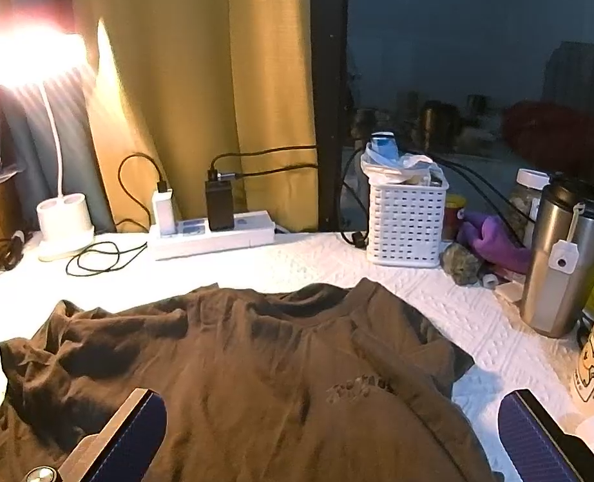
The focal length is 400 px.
**Question:** Say the depth of the point at (145, 455). [centimetres] Reply in plain English.
**Answer:** The distance from the camera to the point at (145, 455) is 8.7 cm.

**Question:** Under 20 cm from the camera, the point at (6, 229)? (Y/N)
**Answer:** N.

**Question:** Range to the point at (466, 132), in centimetres? Reply in plain English.
**Answer:** The depth at the point at (466, 132) is 69.8 cm.

**Question:** The point at (201, 150) is how far from the camera, in centimetres? Reply in plain English.
**Answer:** The range from the camera to the point at (201, 150) is 57.3 cm.

**Question:** Quick sanity check: the point at (111, 18) more than 20 cm out from the camera? (Y/N)
**Answer:** Y.

